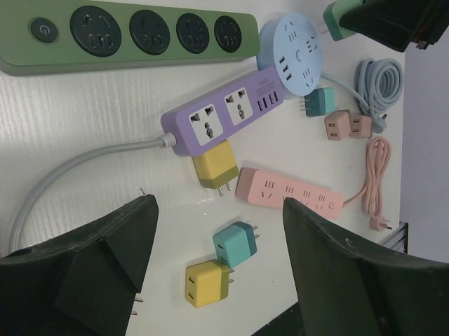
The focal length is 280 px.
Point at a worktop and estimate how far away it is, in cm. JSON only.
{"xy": [105, 119], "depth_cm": 24.6}
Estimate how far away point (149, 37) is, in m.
0.235
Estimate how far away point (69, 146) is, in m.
0.230
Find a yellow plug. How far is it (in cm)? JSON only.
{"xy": [217, 164], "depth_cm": 29.8}
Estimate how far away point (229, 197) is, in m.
0.346
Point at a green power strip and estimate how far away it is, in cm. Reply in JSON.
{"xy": [140, 35], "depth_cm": 23.0}
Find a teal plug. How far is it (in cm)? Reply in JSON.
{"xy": [236, 243], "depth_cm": 32.7}
